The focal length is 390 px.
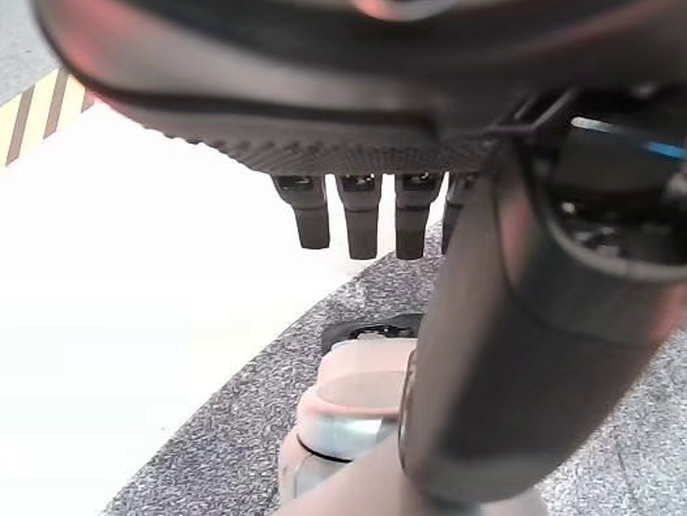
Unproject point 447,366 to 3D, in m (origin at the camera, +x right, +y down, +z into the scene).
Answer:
(0.021, 0.021, 0.075)

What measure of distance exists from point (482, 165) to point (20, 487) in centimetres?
64.1

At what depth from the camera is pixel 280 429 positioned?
477mm

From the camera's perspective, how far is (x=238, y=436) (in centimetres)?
47.6

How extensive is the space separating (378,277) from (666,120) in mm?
459

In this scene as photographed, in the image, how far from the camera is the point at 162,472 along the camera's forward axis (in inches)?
18.62

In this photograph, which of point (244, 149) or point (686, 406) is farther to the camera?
point (686, 406)

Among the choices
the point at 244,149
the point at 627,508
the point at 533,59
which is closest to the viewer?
the point at 533,59

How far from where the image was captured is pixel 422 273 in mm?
506

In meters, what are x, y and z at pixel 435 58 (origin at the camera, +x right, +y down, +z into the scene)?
(0.012, -0.025, 0.050)

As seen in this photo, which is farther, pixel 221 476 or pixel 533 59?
pixel 221 476

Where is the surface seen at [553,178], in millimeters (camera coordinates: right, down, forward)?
(30, -11, 55)

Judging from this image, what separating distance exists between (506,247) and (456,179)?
0.196 feet

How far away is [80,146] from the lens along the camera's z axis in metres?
0.55

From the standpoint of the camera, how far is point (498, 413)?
0.07 m

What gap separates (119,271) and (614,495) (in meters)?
0.68

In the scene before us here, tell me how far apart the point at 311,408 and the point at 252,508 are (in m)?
0.38

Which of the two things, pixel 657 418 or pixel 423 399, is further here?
pixel 657 418

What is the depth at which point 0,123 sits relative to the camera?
57.9 cm

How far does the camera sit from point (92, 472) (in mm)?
479

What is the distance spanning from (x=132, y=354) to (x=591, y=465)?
1.908 feet

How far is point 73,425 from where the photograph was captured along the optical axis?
19.26 inches

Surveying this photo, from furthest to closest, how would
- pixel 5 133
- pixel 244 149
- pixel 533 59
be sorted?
1. pixel 5 133
2. pixel 244 149
3. pixel 533 59
